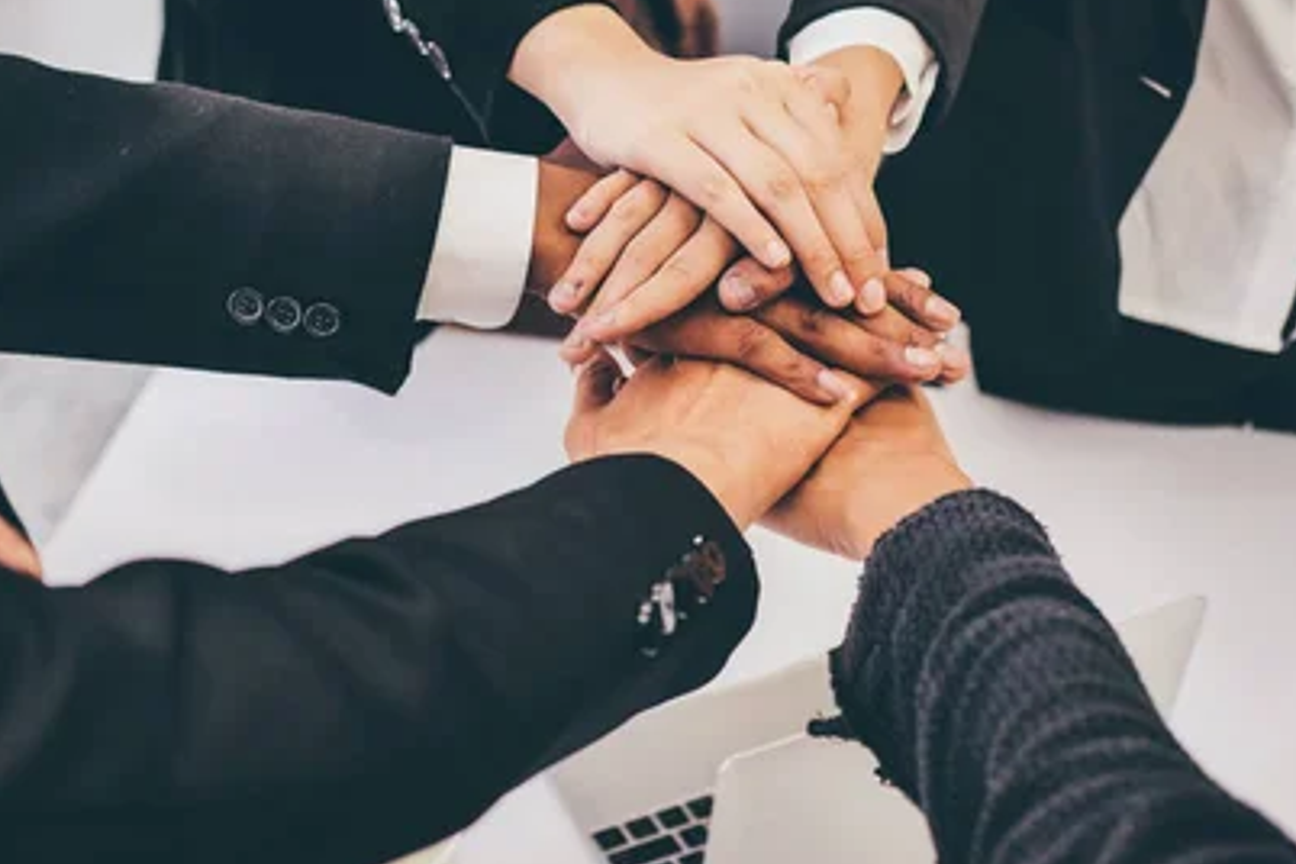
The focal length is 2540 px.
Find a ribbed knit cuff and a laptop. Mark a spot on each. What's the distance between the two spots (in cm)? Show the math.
Ribbed knit cuff: pixel (920, 610), depth: about 97.1 cm
Laptop: pixel (778, 810), depth: about 99.7 cm
Gap in the image plane: about 9.7 cm
Depth gap = 99.7 - 97.1 = 2.6 cm
Straight-line distance = sqrt(gap in the image plane^2 + depth gap^2) = sqrt(9.7^2 + 2.6^2) = 10.0 cm
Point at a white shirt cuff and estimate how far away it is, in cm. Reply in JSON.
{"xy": [481, 240], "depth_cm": 122.0}
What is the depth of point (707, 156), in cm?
123.7
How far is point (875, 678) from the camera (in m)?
0.98
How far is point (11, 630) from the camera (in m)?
0.85
